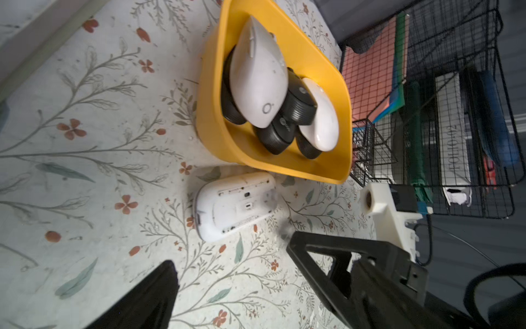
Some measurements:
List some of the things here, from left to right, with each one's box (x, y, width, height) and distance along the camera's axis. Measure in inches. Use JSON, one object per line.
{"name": "white computer mouse", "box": [193, 172, 85, 70], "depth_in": 6.9}
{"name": "white computer mouse", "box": [230, 16, 58, 112], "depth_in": 6.8}
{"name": "white computer mouse", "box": [299, 78, 40, 74], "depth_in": 10.0}
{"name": "black wire basket", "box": [341, 0, 185, 219], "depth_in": 17.9}
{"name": "pink folder", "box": [342, 17, 54, 105], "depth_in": 15.0}
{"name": "green folder", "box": [373, 12, 33, 111], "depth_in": 12.5}

